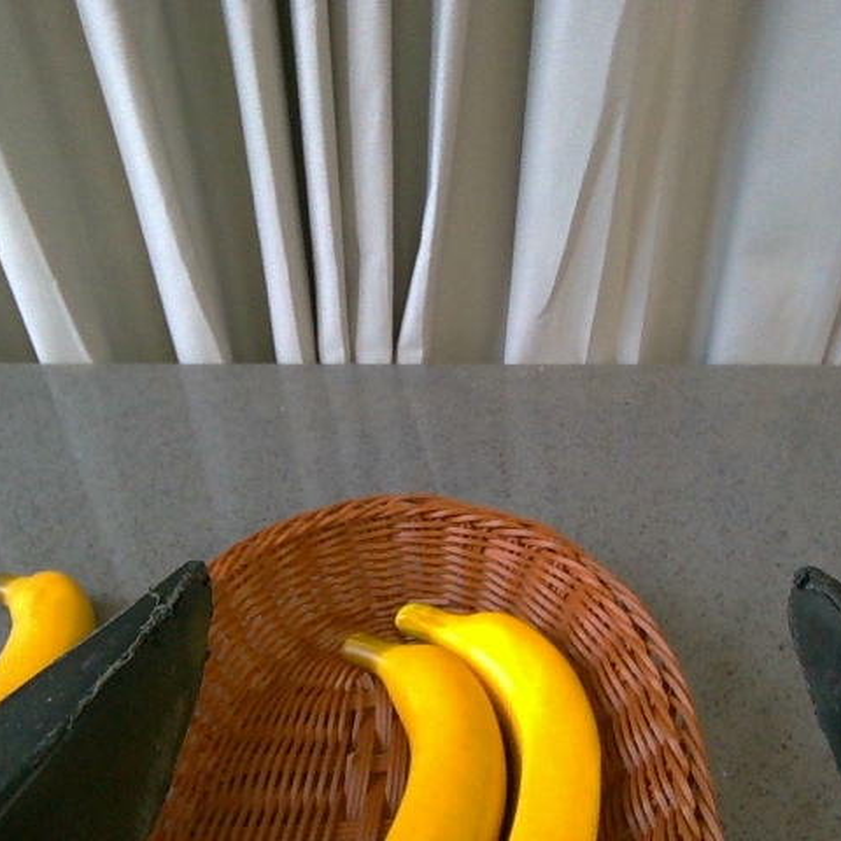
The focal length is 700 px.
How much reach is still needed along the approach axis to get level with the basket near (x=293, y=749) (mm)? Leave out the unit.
127
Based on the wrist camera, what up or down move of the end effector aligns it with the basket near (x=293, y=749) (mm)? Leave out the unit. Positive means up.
-219
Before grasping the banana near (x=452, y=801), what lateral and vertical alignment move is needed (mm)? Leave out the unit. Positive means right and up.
-5, -174
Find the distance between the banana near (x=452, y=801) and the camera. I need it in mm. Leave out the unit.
252
